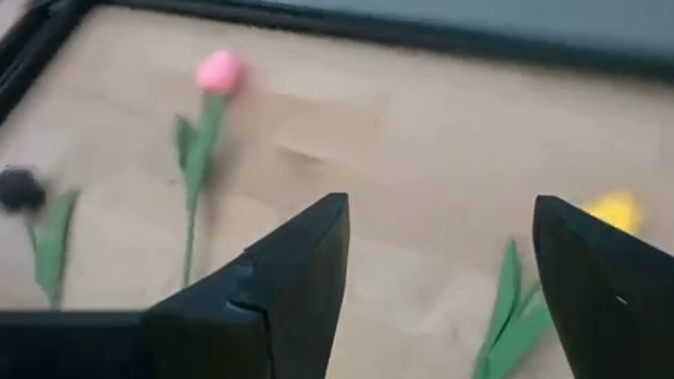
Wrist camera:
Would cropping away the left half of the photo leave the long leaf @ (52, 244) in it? no
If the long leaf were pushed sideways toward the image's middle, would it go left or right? right
